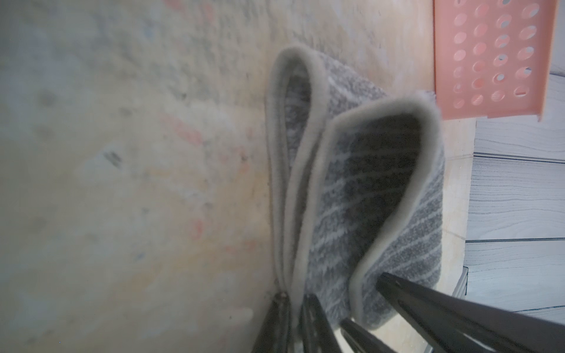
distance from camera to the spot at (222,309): 2.9 inches
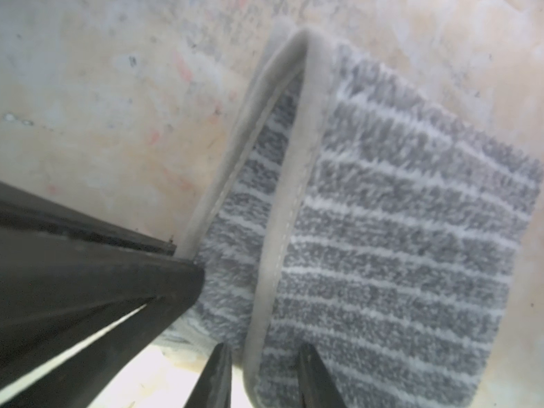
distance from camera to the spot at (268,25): 4.2 inches
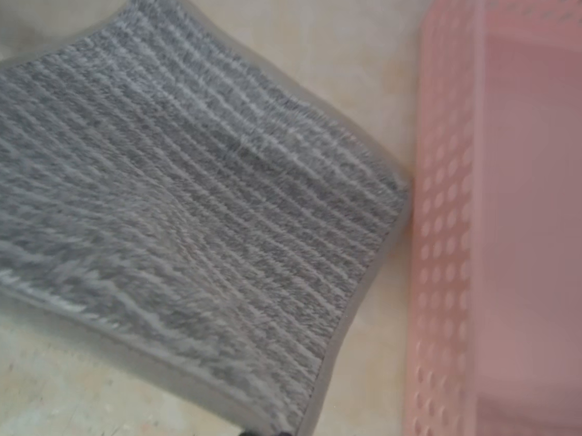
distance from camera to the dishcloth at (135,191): 8.3 inches
